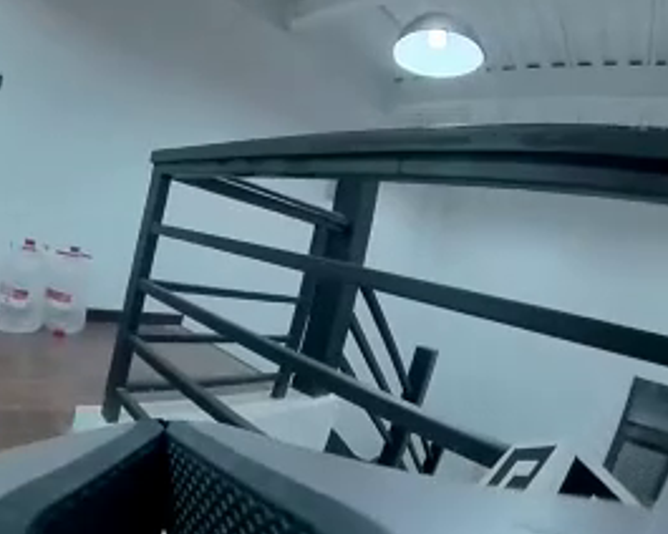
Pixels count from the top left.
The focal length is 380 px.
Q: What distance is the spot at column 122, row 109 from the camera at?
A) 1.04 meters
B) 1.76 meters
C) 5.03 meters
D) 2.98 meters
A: B
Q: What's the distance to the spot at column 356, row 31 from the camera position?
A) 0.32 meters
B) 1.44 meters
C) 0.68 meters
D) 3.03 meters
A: D
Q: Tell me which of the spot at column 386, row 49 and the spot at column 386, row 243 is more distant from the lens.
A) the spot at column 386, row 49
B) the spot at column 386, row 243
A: B
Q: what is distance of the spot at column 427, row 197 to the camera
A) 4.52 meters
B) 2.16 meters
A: A
